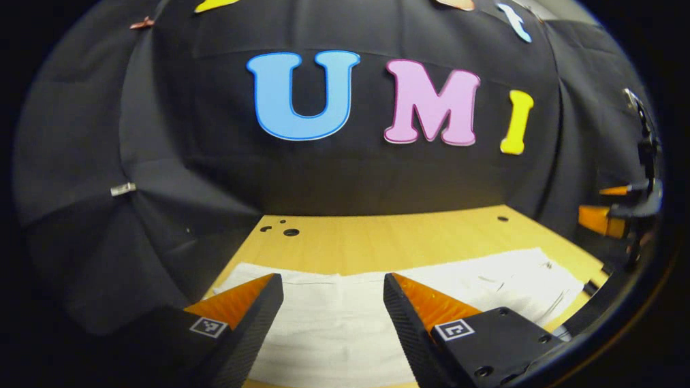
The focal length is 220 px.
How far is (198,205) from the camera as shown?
705 mm

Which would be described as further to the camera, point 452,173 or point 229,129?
point 452,173

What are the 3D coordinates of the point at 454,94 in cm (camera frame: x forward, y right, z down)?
(59.2, 37.2, -36.6)

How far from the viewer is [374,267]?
1.810 feet

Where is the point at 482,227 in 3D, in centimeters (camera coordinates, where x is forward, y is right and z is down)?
(75.3, 55.8, 16.2)

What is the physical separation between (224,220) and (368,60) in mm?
837

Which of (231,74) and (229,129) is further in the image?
(229,129)

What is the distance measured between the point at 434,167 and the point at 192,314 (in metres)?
0.797

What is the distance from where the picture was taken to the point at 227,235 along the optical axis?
0.779 m

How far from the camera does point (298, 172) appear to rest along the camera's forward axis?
0.726 meters

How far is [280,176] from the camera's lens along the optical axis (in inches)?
28.85

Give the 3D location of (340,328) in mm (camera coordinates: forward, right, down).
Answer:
(323, -5, 275)

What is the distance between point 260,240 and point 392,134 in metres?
0.582

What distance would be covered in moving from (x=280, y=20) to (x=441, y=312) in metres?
0.772

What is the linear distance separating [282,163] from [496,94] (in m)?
0.850

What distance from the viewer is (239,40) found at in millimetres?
448

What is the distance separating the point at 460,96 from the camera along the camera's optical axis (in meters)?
0.594

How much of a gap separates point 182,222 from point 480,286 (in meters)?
0.972

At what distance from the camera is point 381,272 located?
0.509m

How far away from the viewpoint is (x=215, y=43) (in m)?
0.438

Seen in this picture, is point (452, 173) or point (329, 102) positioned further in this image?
point (452, 173)
